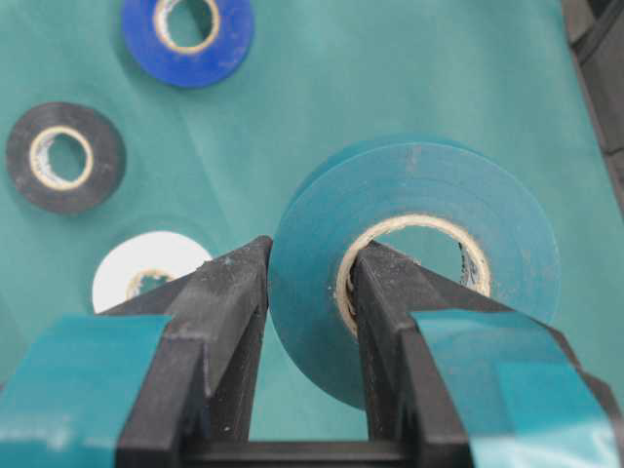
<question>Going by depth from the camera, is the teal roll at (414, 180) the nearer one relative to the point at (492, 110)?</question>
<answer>Yes</answer>
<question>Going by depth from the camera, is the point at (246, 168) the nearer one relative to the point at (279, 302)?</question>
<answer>No</answer>
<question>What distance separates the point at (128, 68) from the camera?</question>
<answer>I'd estimate 378 mm.</answer>
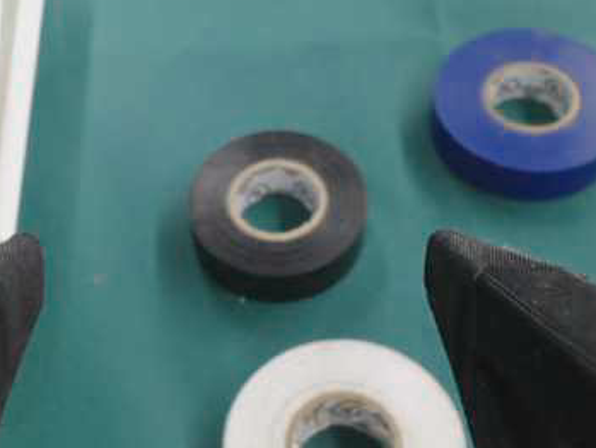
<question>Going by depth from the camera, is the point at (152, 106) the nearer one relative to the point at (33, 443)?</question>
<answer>No</answer>
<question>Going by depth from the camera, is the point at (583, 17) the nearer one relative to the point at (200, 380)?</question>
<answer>No</answer>
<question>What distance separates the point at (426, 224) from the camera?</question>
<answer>I'd estimate 424 mm.</answer>
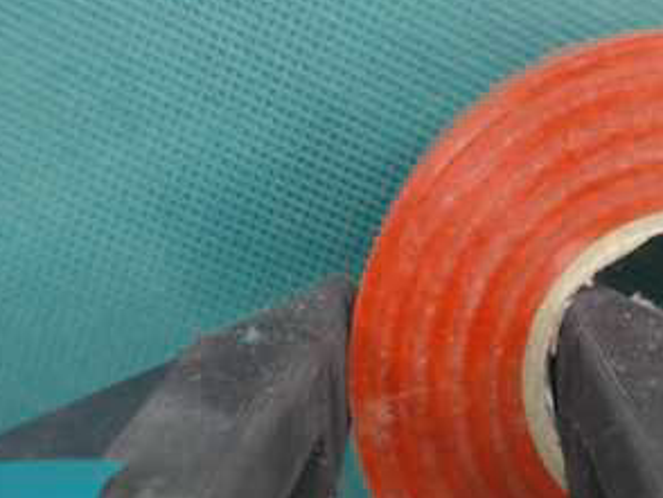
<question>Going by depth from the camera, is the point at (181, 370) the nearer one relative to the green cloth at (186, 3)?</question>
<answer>Yes</answer>
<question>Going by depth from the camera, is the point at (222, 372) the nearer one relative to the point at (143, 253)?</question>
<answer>Yes</answer>
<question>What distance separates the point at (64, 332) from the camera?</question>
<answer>I'd estimate 184 mm.</answer>
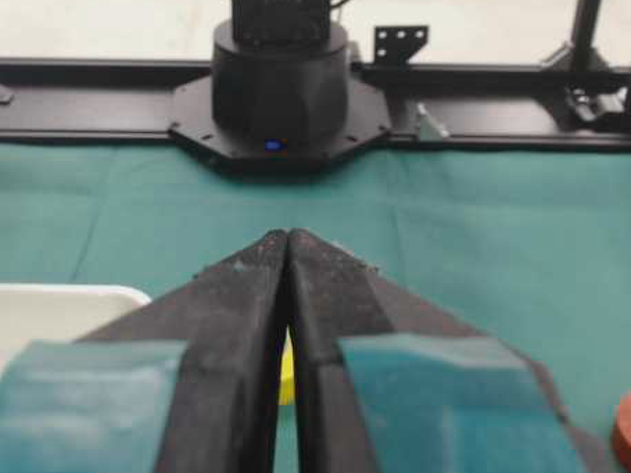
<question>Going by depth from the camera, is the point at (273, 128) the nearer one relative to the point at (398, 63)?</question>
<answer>Yes</answer>
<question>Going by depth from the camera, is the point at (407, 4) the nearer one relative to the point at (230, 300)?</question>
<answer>No</answer>
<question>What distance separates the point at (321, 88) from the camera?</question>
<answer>I'd estimate 770 mm.</answer>
